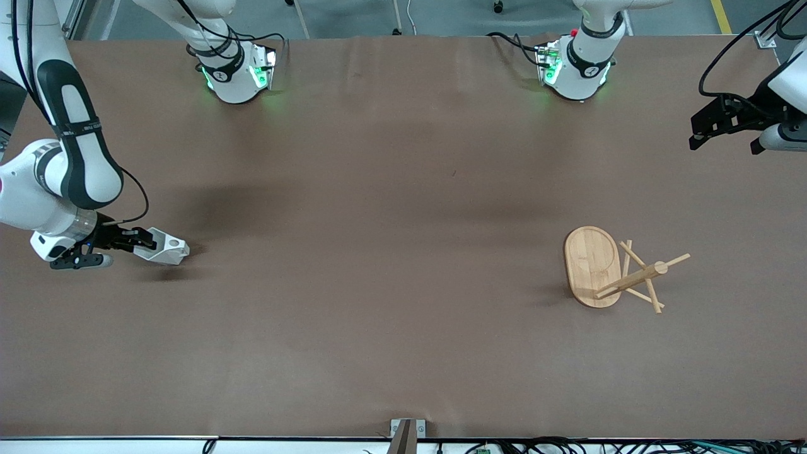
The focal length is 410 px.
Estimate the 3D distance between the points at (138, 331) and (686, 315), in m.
1.403
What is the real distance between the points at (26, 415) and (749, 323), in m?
1.789
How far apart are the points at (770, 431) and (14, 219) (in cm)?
162.4
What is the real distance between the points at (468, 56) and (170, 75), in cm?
97.6
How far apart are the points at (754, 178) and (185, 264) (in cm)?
161.6
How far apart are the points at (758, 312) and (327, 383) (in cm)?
109.9
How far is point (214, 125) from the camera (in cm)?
127.5
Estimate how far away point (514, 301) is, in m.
1.064
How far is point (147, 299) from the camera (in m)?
1.087
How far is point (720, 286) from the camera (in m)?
1.067
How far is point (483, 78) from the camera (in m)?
1.321
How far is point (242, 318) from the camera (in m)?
1.064
